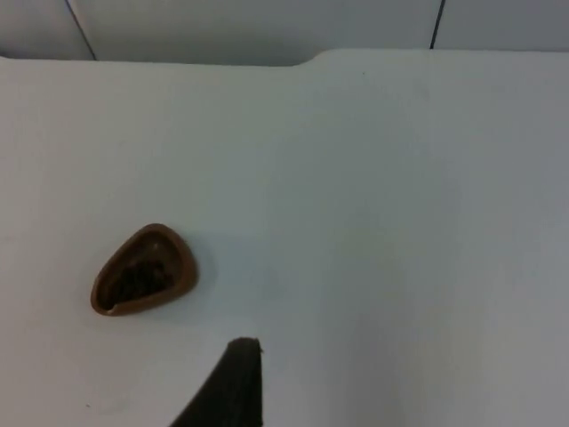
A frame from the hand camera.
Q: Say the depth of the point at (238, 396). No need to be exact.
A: 9 cm.
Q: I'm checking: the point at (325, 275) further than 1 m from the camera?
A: No.
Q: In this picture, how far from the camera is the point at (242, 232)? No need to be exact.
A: 52 cm.
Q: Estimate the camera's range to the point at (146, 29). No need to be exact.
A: 62 cm.
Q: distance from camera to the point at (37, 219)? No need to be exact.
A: 54 cm.
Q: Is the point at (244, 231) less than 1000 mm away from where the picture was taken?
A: Yes.
